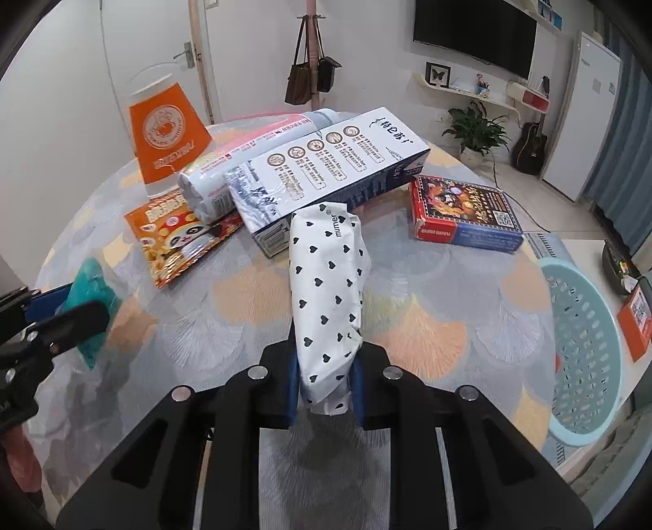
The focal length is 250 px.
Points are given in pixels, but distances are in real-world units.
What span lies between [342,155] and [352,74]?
64.63 inches

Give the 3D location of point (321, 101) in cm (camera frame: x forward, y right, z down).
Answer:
(143.6, -3.1, -110.2)

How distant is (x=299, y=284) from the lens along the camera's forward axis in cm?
9.6

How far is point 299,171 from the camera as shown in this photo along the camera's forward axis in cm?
14.7

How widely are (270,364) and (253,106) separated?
1.80 meters

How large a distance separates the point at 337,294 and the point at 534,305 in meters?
0.15

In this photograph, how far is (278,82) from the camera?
1.29 m

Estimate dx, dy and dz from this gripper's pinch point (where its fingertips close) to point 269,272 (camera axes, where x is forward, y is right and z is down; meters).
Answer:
(0.033, -0.038, -0.031)

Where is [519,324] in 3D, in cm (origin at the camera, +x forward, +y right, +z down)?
(12.8, 12.9, 4.0)

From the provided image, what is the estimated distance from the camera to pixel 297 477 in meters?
0.09

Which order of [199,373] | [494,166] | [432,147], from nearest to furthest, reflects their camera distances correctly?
[199,373] → [432,147] → [494,166]

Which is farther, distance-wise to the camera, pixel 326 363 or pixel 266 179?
pixel 266 179

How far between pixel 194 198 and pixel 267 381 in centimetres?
14.3

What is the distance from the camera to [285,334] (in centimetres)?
13.7

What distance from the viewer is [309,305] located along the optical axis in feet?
0.30

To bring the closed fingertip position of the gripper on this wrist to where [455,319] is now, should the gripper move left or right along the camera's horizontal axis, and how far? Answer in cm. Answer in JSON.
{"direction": "right", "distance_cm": 7.8}

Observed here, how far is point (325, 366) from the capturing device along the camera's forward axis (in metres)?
0.09

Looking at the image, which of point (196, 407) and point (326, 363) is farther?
point (326, 363)

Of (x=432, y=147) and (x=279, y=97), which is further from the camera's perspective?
(x=279, y=97)

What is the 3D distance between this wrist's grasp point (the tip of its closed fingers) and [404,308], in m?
0.05

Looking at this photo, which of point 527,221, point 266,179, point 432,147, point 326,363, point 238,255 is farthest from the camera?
point 527,221

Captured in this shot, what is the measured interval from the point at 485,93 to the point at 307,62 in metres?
1.36

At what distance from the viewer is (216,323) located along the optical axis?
0.14m

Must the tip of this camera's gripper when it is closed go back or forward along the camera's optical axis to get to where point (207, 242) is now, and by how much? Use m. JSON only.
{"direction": "forward", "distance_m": 0.038}

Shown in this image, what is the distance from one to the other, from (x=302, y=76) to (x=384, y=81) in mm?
629

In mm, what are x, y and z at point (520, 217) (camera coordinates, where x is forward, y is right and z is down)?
(1314, 1336, -324)

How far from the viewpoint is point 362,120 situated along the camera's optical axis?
0.16 meters
